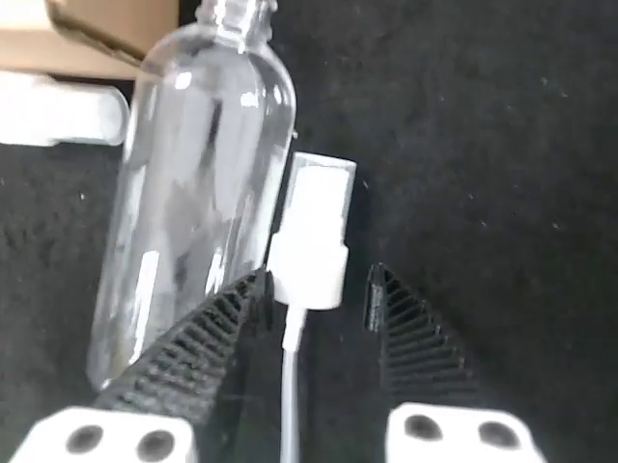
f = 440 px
Input: Using depth, how far is pixel column 161, row 307 from pixel column 300, row 408? (Unit: cm)
Output: 5.7 centimeters
Input: Using depth, how far is pixel column 527, row 29 from pixel column 217, row 371? (Unit: cm)
Output: 10.9 centimeters
Input: Using depth, how far is pixel column 400, row 443 from pixel column 130, row 150? (Unit: cm)
Output: 8.5 centimeters
Input: Pixel column 161, row 307 and pixel column 300, row 408: which of them is farther from the lens?
Output: Pixel column 300, row 408
